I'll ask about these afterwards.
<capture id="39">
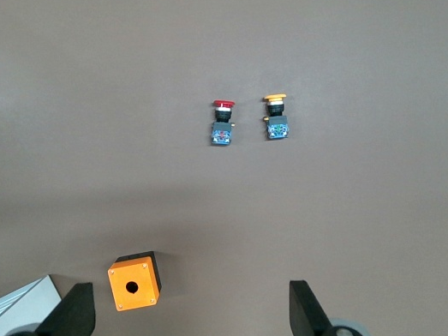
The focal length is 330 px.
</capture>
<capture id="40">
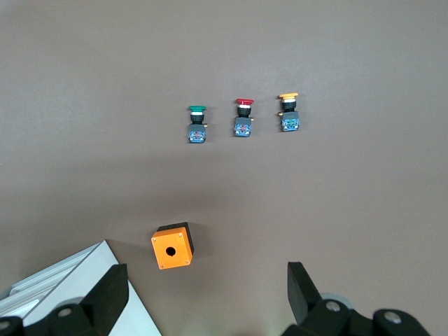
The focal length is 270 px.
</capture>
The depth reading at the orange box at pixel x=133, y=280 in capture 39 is 57 centimetres.
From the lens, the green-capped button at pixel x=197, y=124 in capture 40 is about 58 centimetres away.
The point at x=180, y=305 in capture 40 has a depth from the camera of 69 centimetres.
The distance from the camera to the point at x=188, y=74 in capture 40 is 58 centimetres.
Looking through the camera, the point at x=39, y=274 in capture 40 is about 65 centimetres away.
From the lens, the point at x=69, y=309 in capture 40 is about 10 centimetres away.
